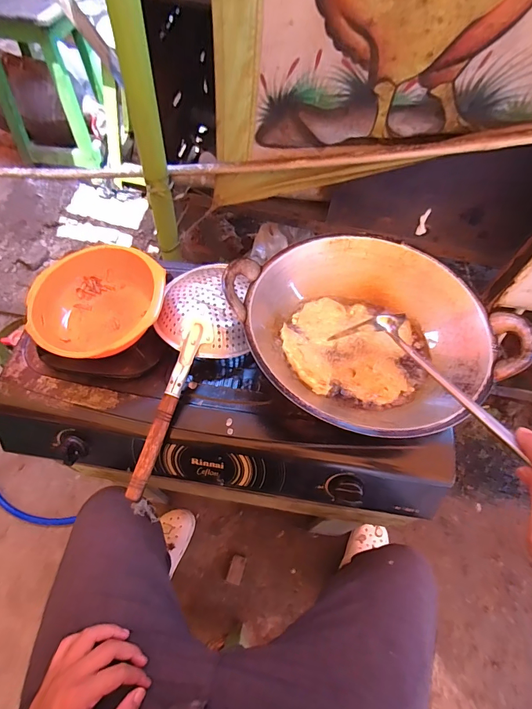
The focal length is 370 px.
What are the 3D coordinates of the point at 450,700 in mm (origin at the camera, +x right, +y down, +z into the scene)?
(450, 844, 792)

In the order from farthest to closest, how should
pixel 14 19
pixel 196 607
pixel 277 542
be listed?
1. pixel 14 19
2. pixel 277 542
3. pixel 196 607

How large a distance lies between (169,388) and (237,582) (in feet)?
2.270

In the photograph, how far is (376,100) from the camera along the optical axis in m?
0.779

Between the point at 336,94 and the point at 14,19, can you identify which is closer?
the point at 336,94

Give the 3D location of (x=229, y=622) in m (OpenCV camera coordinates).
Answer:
(-0.095, 0.702, 0.860)

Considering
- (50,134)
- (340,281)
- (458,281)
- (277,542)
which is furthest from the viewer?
(50,134)

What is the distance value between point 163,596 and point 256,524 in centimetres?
56.9

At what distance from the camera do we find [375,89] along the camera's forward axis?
761 mm

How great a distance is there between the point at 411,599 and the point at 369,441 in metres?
0.226

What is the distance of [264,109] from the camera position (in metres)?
0.810

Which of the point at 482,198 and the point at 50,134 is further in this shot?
the point at 50,134

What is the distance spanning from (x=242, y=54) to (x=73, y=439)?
0.729m

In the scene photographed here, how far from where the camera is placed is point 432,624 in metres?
0.461

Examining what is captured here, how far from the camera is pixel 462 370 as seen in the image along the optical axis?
510 millimetres

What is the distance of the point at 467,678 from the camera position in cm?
82.4

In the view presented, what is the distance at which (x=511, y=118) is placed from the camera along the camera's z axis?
30.80 inches

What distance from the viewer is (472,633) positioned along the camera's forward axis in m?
0.868

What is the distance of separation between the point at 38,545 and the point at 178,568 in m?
0.398

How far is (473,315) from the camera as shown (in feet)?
1.763

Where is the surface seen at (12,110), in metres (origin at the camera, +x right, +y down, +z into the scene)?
(-0.866, -0.808, 1.362)

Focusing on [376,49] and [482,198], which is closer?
[376,49]

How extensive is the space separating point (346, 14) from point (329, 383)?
599 millimetres
